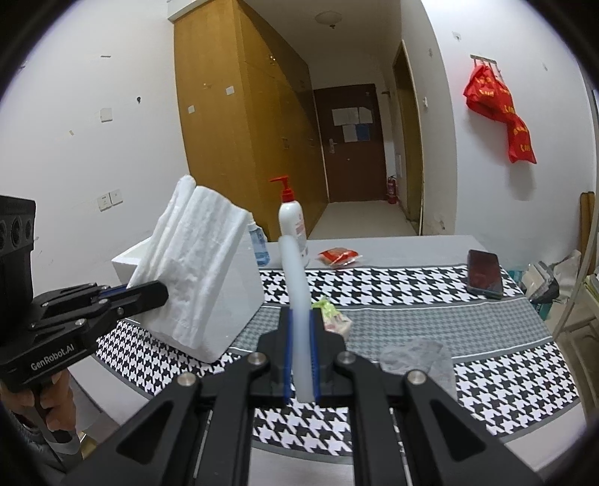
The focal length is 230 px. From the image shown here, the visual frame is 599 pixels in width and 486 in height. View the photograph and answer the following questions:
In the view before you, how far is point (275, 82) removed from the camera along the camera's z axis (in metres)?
1.704

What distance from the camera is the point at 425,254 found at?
18.39 inches

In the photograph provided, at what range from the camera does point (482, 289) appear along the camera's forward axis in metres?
0.303

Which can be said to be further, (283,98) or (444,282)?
(283,98)

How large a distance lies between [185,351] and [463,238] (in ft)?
2.198

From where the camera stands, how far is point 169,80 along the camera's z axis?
1.170 metres

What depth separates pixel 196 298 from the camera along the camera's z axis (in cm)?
15.4

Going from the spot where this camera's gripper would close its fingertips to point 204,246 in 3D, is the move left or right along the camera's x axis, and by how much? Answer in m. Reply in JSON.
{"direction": "left", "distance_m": 0.070}

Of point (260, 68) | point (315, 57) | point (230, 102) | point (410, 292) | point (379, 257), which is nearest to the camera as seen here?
point (410, 292)

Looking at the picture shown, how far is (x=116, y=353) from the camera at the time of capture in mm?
304

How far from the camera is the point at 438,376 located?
0.193m

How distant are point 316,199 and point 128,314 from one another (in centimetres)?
314.5

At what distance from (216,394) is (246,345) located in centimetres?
27.3

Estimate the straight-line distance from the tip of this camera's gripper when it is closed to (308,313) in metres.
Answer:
0.007

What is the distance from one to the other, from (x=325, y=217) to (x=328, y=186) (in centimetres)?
87.9

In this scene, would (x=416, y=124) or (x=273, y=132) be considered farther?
(x=416, y=124)

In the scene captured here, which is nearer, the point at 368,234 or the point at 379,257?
the point at 379,257

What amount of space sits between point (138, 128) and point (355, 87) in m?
3.349

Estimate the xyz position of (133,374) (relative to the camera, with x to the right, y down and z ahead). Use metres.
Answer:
(-0.270, 0.195, 0.262)

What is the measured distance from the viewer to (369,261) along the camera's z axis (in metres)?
0.482

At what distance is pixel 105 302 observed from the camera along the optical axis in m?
0.102

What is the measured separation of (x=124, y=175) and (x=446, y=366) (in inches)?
62.43

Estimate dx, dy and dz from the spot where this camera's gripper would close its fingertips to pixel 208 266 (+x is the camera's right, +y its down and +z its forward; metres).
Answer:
(-0.068, -0.028, 0.031)

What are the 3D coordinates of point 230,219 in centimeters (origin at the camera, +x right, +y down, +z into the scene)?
(-5.4, -2.7, 17.1)

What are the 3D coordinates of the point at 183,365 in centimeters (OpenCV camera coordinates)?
(-17.6, 16.7, 28.6)

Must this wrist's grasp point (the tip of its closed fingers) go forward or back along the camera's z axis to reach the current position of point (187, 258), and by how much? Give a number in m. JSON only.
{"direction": "forward", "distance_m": 0.020}

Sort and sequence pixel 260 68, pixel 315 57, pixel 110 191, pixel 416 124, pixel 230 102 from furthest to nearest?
1. pixel 315 57
2. pixel 416 124
3. pixel 260 68
4. pixel 230 102
5. pixel 110 191
